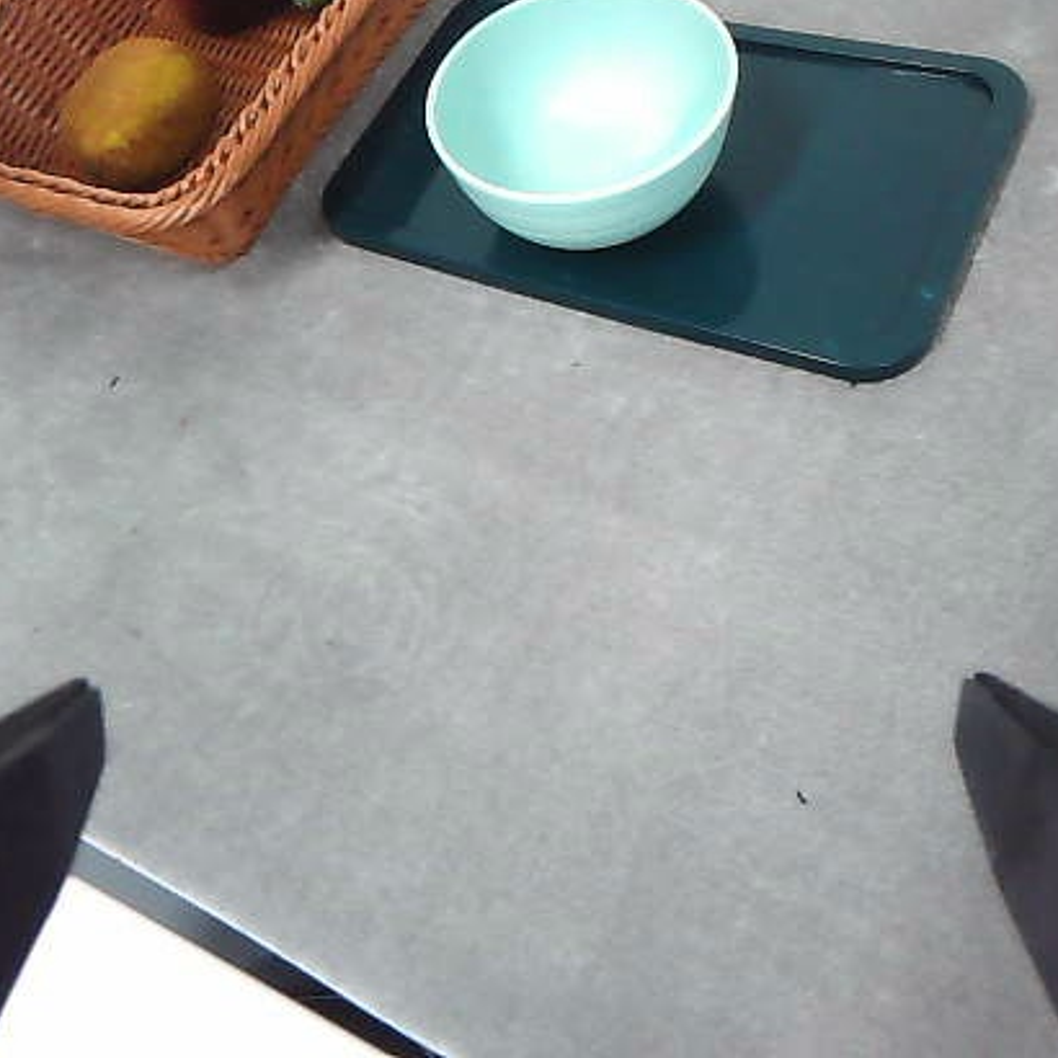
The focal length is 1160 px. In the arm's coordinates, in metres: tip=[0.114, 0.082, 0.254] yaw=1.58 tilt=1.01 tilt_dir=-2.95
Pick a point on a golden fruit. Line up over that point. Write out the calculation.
Golden fruit: pixel (138, 112)
Spot straight below the gripper: (761, 1051)
Offset right in the picture ≈ -0.218 m
Offset up in the picture ≈ 0.348 m
Picture right, in the arm's axes = (cos(yaw), sin(yaw)) = (cos(1.58), sin(1.58)) = (-0.009, 1.000)
Picture up, in the arm's axes = (-sin(yaw), cos(yaw)) = (-1.000, -0.009)
Move = offset right × picture right + offset up × picture up = -0.218 × (-0.009, 1.000) + 0.348 × (-1.000, -0.009) = (-0.346, -0.221) m
Target = tip + move = (0.114, 0.082) + (-0.346, -0.221) = (-0.232, -0.139) m
Distance to move = √((-0.346)² + (-0.221)²) = 0.411 m
Lined up to begin with (within 0.02 m)? 0.411 ≥ 0.02, so no
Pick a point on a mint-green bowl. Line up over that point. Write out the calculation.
Mint-green bowl: pixel (581, 107)
Spot straight below the gripper: (761, 1051)
Offset right in the picture ≈ -0.036 m
Offset up in the picture ≈ 0.352 m
Picture right, in the arm's axes = (cos(yaw), sin(yaw)) = (cos(1.58), sin(1.58)) = (-0.009, 1.000)
Picture up, in the arm's axes = (-sin(yaw), cos(yaw)) = (-1.000, -0.009)
Move = offset right × picture right + offset up × picture up = -0.036 × (-0.009, 1.000) + 0.352 × (-1.000, -0.009) = (-0.352, -0.039) m
Target = tip + move = (0.114, 0.082) + (-0.352, -0.039) = (-0.238, 0.043) m
Distance to move = √((-0.352)² + (-0.039)²) = 0.354 m
Lined up to begin with (within 0.02 m)? 0.354 ≥ 0.02, so no
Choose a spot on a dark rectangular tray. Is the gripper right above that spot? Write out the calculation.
Dark rectangular tray: pixel (855, 207)
Spot straight below the gripper: (761, 1051)
Offset right in the picture ≈ 0.068 m
Offset up in the picture ≈ 0.290 m
Picture right, in the arm's axes = (cos(yaw), sin(yaw)) = (cos(1.58), sin(1.58)) = (-0.009, 1.000)
Picture up, in the arm's axes = (-sin(yaw), cos(yaw)) = (-1.000, -0.009)
Move = offset right × picture right + offset up × picture up = 0.068 × (-0.009, 1.000) + 0.290 × (-1.000, -0.009) = (-0.291, 0.065) m
Target = tip + move = (0.114, 0.082) + (-0.291, 0.065) = (-0.177, 0.147) m
Distance to move = √((-0.291)² + 0.065²) = 0.298 m
Lined up (within 0.02 m)? 0.298 ≥ 0.02, so no
